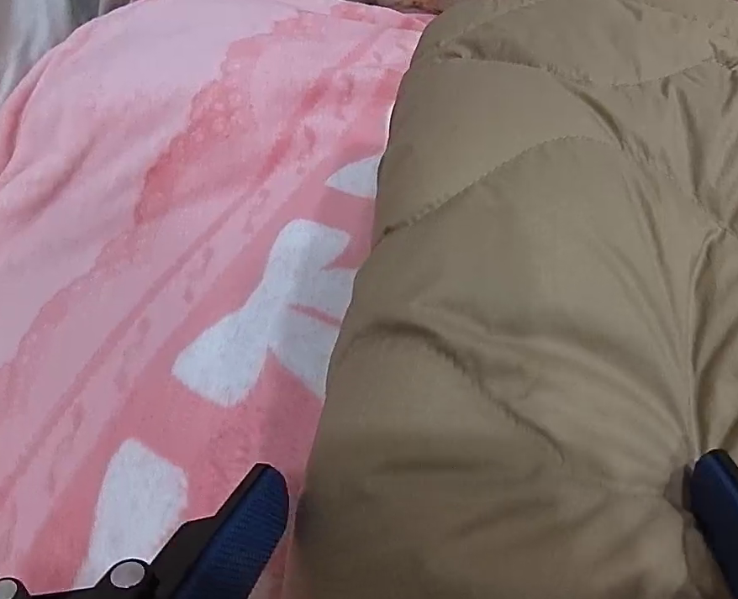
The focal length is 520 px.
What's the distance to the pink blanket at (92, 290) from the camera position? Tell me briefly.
28.2 cm.
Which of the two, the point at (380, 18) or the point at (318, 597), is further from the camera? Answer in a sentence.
The point at (380, 18) is deeper.
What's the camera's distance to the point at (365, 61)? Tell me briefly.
Roughly 38.7 cm.
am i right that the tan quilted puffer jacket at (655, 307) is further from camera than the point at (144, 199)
No
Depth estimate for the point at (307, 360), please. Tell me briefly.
Maybe 21.9 cm.
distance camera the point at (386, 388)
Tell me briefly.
10.5 cm or so.
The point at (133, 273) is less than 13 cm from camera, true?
No
